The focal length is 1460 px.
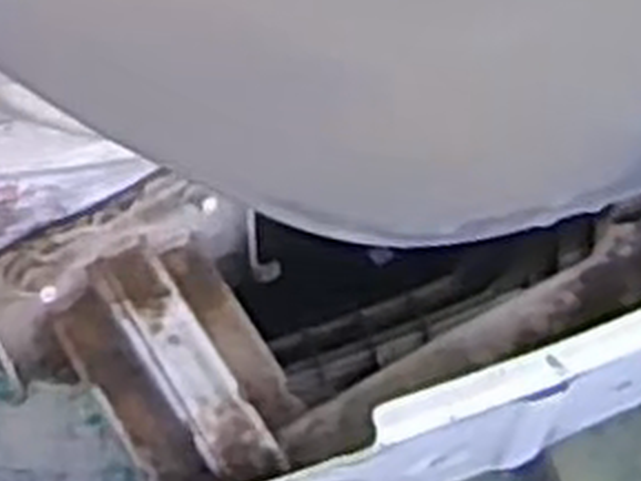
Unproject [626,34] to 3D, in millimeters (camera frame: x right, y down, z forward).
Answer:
(59, -40, 284)

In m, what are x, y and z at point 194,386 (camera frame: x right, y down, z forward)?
(-0.056, 0.065, 0.642)

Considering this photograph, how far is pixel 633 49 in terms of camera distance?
28.8 cm

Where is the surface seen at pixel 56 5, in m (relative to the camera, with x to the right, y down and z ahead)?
(-0.043, -0.038, 0.235)

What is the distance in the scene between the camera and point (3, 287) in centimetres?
63.6

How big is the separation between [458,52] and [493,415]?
0.396 metres

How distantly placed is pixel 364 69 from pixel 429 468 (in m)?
0.429

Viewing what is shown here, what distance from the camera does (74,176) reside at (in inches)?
23.34

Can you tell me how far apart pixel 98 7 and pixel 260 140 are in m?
0.048

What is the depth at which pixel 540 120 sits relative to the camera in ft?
0.974

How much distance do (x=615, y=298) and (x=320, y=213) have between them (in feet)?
1.290

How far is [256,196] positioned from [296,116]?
0.023 m

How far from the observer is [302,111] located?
0.272 meters

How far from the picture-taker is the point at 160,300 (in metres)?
0.658

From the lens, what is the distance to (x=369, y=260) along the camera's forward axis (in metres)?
0.908

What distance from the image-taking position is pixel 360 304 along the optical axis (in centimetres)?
86.5

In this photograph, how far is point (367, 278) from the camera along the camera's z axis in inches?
35.36
